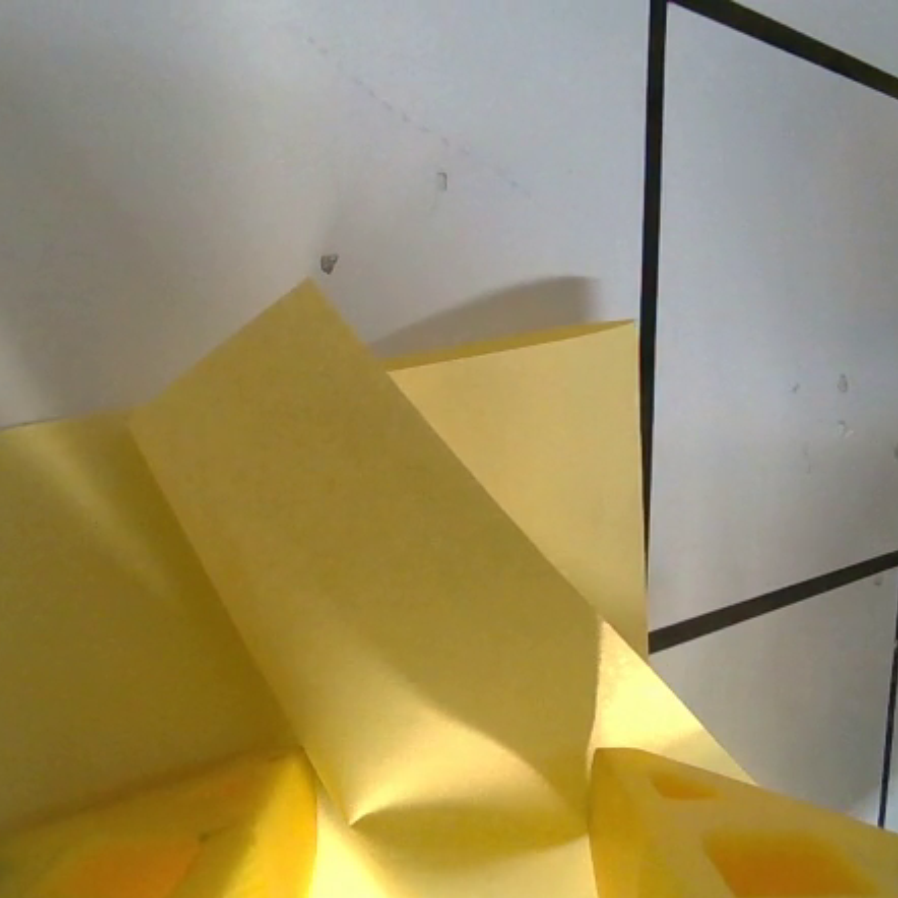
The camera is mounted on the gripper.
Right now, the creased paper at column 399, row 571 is 2.9 cm from the gripper tips.
